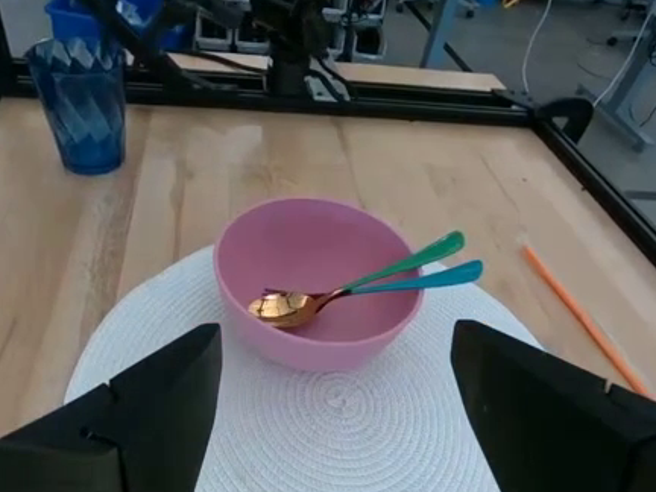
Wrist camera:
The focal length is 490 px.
What's the extra depth of the spot at (x=398, y=22) beyond the spoons at (x=410, y=281) (meters)? -> ~3.14 meters
Depth to the spot at (x=571, y=5), please. Report lengths in meters. -> ~4.75 meters
What's the range from the camera to the spot at (x=37, y=6) (meters)? -> ~2.66 meters
How far does the camera sit from the spot at (x=514, y=32) (meters)? -> ~3.87 meters
